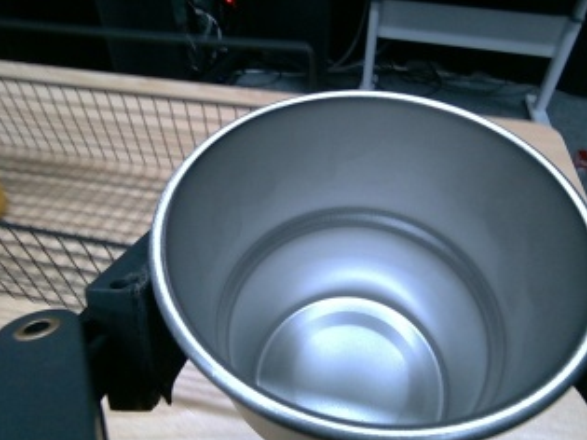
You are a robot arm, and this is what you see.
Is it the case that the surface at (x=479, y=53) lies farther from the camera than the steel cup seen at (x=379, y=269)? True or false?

True

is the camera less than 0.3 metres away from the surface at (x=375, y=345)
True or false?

True

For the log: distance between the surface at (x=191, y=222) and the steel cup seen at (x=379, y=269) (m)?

0.065 metres

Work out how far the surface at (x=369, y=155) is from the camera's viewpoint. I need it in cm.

10.6 centimetres

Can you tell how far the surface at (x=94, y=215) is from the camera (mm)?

321 millimetres

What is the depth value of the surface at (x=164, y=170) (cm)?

35.9 centimetres

